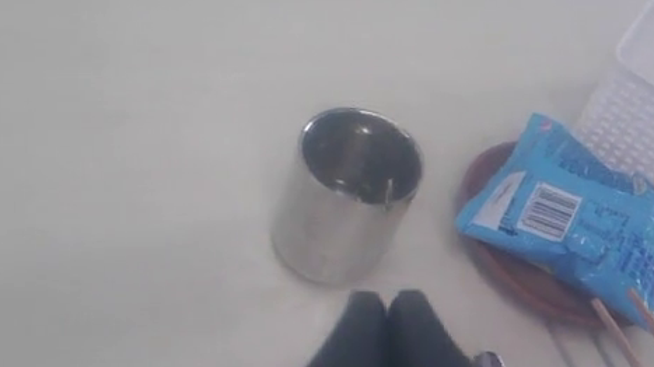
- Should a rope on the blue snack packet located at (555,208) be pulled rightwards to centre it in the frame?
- No
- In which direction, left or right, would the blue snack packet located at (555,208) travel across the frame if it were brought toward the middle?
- Left
